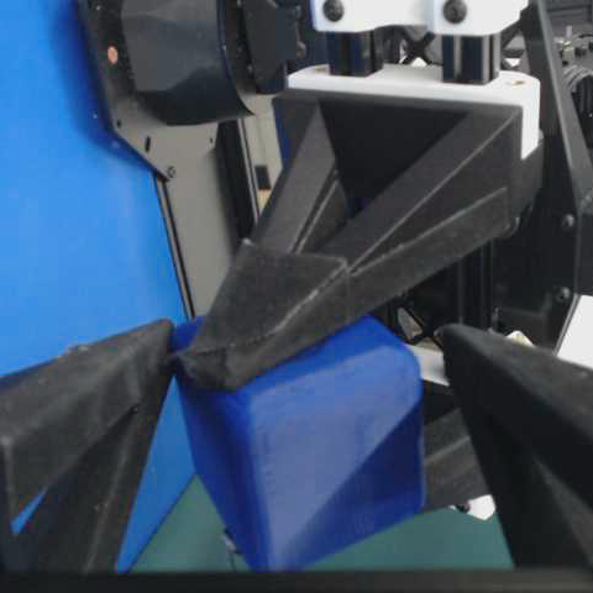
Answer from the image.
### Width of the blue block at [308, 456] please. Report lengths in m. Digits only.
0.047

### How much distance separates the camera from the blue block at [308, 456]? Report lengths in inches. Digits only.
5.6

